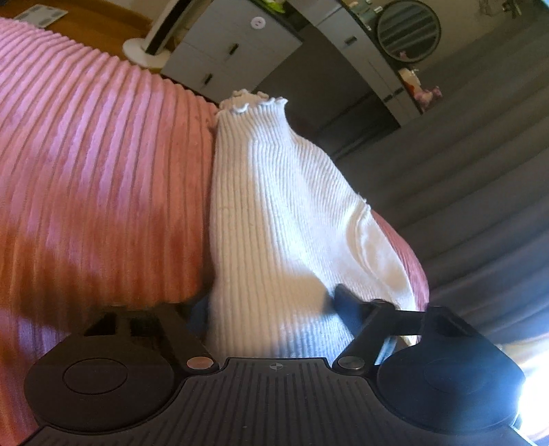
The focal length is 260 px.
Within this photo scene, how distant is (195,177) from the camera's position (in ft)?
0.542

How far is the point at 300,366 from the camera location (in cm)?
6.2

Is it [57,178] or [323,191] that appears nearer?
[57,178]

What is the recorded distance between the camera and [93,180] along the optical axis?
110mm

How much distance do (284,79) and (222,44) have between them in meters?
0.647

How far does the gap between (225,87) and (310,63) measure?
0.608 meters

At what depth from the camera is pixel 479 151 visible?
88.3 centimetres

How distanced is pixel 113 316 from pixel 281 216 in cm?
10.7

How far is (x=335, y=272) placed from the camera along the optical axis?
0.547 feet

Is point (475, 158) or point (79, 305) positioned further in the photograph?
point (475, 158)

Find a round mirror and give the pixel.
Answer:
(408, 30)

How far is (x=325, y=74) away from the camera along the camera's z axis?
133.9 centimetres

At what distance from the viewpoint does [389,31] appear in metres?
1.004

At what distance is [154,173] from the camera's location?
14.1 centimetres

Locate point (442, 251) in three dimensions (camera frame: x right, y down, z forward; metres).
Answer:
(0.736, 0.108, 0.952)

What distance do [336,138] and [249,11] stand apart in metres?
1.072

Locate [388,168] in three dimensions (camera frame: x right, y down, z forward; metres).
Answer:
(0.615, -0.314, 1.268)
